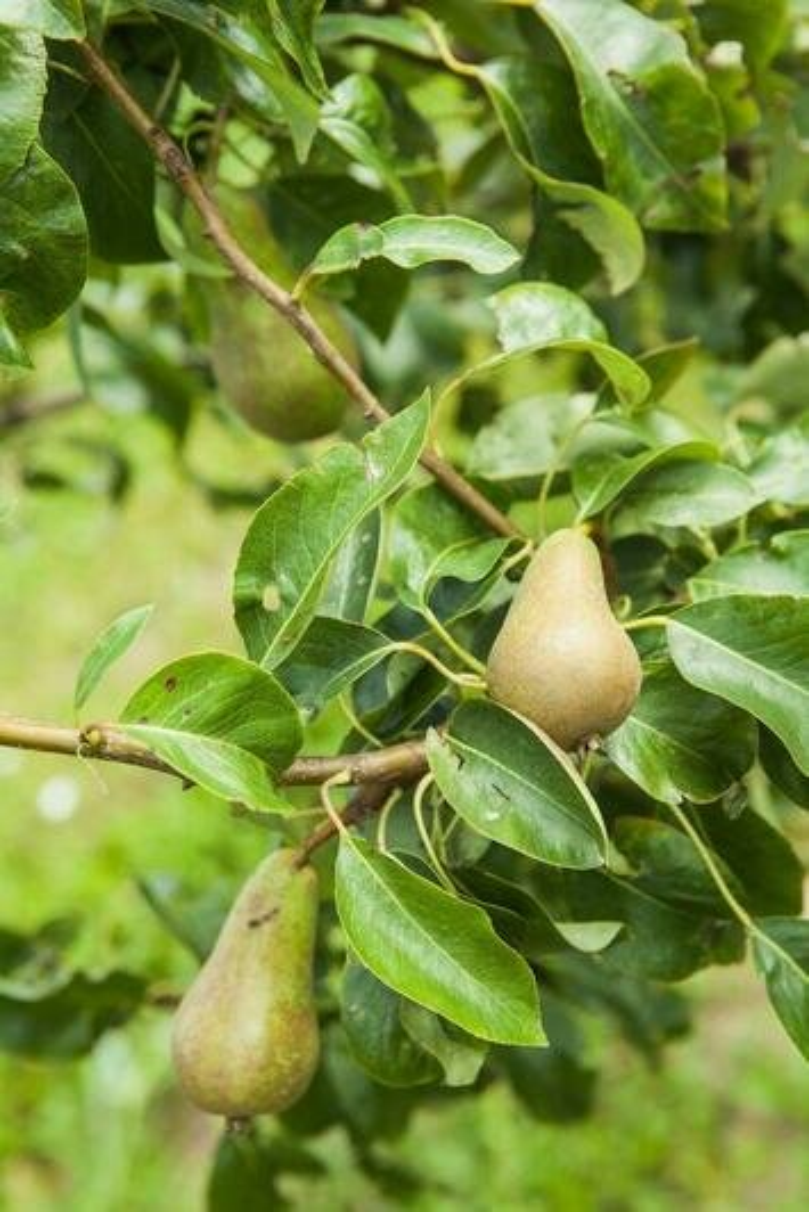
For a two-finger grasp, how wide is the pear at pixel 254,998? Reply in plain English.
The pear at pixel 254,998 is approximately 1.9 inches in width.
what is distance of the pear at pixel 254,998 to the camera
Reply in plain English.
In camera coordinates, the pear at pixel 254,998 has a depth of 41.9 inches.
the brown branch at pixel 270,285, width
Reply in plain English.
The brown branch at pixel 270,285 is roughly 0.3 inches across.
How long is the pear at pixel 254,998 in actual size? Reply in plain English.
Taking its longest dimension, the pear at pixel 254,998 measures about 4.2 inches.
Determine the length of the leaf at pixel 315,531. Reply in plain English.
End to end, the leaf at pixel 315,531 spans about 4.3 inches.
